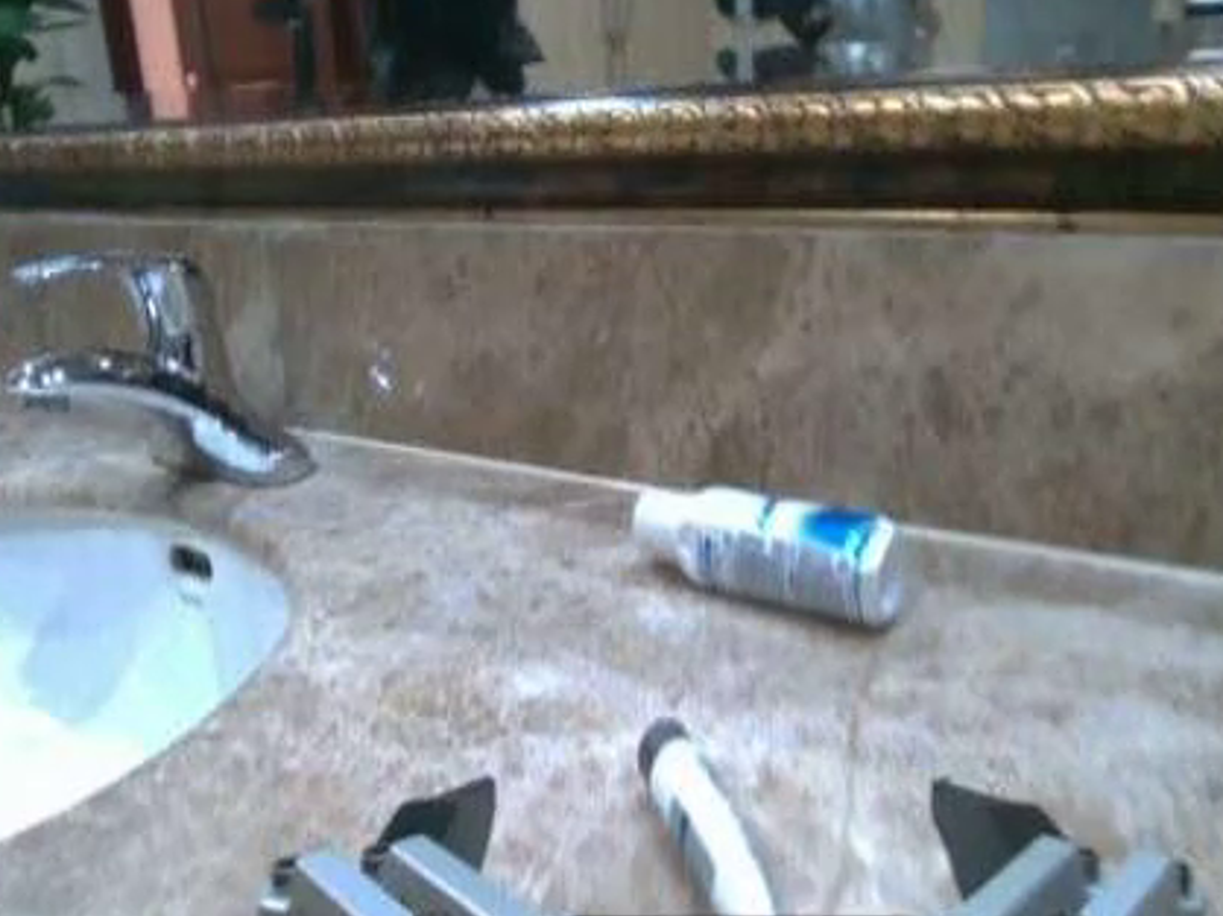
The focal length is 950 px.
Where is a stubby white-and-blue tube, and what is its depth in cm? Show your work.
Position in the image: (773, 554)
Edges: (633, 515), (901, 578)
Apparent size = sqrt((901 - 633)**2 + (578 - 515)**2) = 275 px
Real size ~ 14.2 cm
Distance = focal length * real size / apparent size = 950 * 14.2 / 275 = 49.1 cm
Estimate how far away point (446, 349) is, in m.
0.656
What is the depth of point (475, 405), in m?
0.654
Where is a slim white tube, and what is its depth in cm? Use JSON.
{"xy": [703, 820], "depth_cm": 30.9}
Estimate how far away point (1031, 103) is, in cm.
43.9
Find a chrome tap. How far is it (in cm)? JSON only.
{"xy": [153, 361], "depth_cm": 63.5}
